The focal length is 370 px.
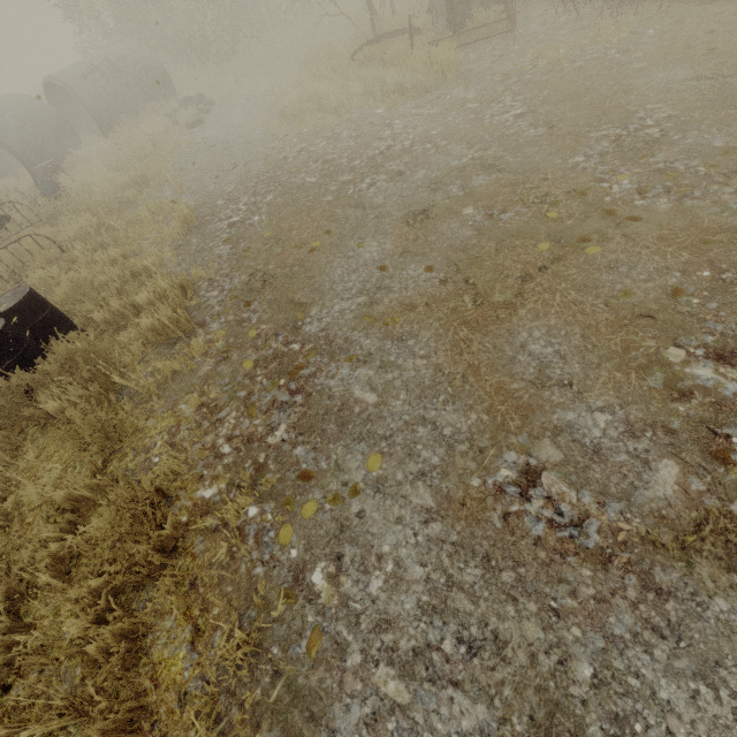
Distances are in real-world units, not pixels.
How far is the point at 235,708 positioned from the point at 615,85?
8.50m

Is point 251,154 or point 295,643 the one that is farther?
point 251,154

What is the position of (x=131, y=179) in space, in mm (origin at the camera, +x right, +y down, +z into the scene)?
(-5745, -4598, 8945)

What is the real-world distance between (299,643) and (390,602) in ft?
1.92

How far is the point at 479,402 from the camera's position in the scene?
2.85m

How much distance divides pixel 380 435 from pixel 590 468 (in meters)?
1.43

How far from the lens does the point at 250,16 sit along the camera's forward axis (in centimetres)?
1850

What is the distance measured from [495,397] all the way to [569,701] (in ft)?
5.70

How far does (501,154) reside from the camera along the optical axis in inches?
207

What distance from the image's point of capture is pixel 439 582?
7.13 ft

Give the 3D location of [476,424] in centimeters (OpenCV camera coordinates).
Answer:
(80, 42, 274)

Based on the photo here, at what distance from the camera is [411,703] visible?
1.88 metres

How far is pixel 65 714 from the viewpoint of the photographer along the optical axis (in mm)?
2195

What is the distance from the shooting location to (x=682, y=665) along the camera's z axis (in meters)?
1.71

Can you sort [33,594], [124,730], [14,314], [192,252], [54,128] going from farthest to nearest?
[54,128] → [192,252] → [14,314] → [33,594] → [124,730]

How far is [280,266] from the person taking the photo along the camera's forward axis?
4941mm

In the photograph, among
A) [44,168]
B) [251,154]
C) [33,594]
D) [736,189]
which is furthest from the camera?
[44,168]

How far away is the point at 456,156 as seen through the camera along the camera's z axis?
5.60 m

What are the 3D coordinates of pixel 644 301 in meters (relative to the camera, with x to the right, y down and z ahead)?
(2.27, -0.55, 3.03)

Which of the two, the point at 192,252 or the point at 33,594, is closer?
the point at 33,594

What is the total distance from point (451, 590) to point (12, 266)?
28.8 ft

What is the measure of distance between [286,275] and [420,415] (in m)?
2.83
